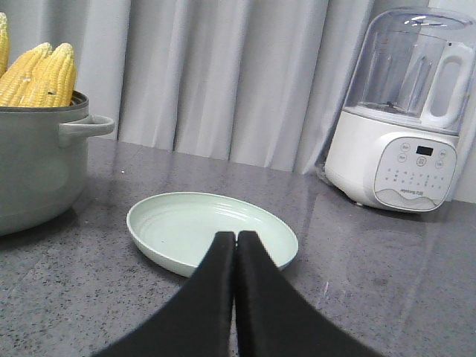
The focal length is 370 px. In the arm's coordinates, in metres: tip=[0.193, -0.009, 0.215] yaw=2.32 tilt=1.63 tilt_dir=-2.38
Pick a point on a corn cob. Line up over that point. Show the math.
Corn cob: pixel (15, 79)
Where the gripper would land: below the image
Gap right in the image ≈ -0.260 m
Gap up in the image ≈ 0.343 m
Image right, in the arm's axes = (cos(yaw), sin(yaw)) = (cos(2.32), sin(2.32)) = (-0.681, 0.732)
Image up, in the arm's axes = (-sin(yaw), cos(yaw)) = (-0.732, -0.681)
Move = gap right × image right + gap up × image up = -0.260 × (-0.681, 0.732) + 0.343 × (-0.732, -0.681) = (-0.074, -0.424) m
Target = tip + move = (0.193, -0.009) + (-0.074, -0.424) = (0.119, -0.433) m
Length of the move = √((-0.074)² + (-0.424)²) = 0.430 m
Lined up before the move (within 0.02 m)? 0.430 ≥ 0.02, so no
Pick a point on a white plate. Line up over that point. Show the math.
White plate: pixel (174, 226)
Where the gripper would land: below the image
Gap right in the image ≈ -0.051 m
Gap up in the image ≈ 0.304 m
Image right, in the arm's axes = (cos(yaw), sin(yaw)) = (cos(2.32), sin(2.32)) = (-0.681, 0.732)
Image up, in the arm's axes = (-sin(yaw), cos(yaw)) = (-0.732, -0.681)
Move = gap right × image right + gap up × image up = -0.051 × (-0.681, 0.732) + 0.304 × (-0.732, -0.681) = (-0.188, -0.244) m
Target = tip + move = (0.193, -0.009) + (-0.188, -0.244) = (0.005, -0.253) m
Length of the move = √((-0.188)² + (-0.244)²) = 0.308 m
Lined up before the move (within 0.02 m)? 0.308 ≥ 0.02, so no
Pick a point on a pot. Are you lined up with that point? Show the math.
Pot: pixel (43, 144)
Where the gripper would land: below the image
Gap right in the image ≈ -0.176 m
Gap up in the image ≈ 0.236 m
Image right, in the arm's axes = (cos(yaw), sin(yaw)) = (cos(2.32), sin(2.32)) = (-0.681, 0.732)
Image up, in the arm's axes = (-sin(yaw), cos(yaw)) = (-0.732, -0.681)
Move = gap right × image right + gap up × image up = -0.176 × (-0.681, 0.732) + 0.236 × (-0.732, -0.681) = (-0.053, -0.290) m
Target = tip + move = (0.193, -0.009) + (-0.053, -0.290) = (0.140, -0.299) m
Length of the move = √((-0.053)² + (-0.290)²) = 0.295 m
Lined up (within 0.02 m)? 0.295 ≥ 0.02, so no
